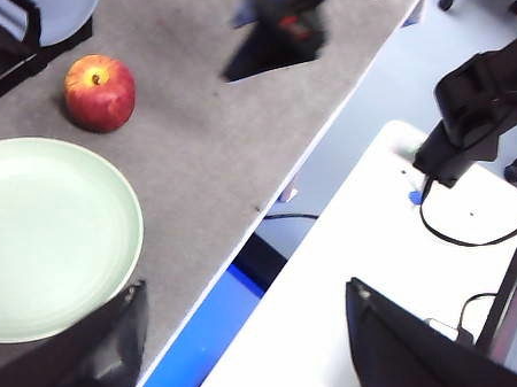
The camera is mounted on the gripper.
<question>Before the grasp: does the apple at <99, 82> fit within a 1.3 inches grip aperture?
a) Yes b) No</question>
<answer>b</answer>
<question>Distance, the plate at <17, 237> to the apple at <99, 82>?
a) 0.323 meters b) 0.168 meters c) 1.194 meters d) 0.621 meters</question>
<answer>b</answer>
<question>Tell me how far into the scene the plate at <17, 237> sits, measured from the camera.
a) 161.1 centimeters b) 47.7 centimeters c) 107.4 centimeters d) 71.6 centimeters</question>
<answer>b</answer>
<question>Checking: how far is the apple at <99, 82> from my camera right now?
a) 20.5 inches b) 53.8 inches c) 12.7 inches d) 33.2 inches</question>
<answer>a</answer>
